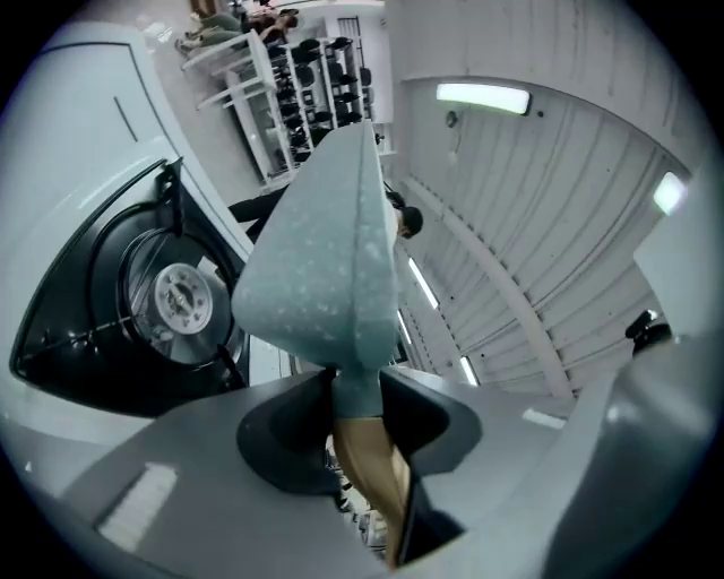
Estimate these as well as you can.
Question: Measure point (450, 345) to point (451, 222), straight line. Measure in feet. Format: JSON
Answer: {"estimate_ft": 8.9}

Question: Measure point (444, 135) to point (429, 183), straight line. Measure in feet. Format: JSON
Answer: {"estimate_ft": 3.2}

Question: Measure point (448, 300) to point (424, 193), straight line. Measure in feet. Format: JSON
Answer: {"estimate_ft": 7.1}

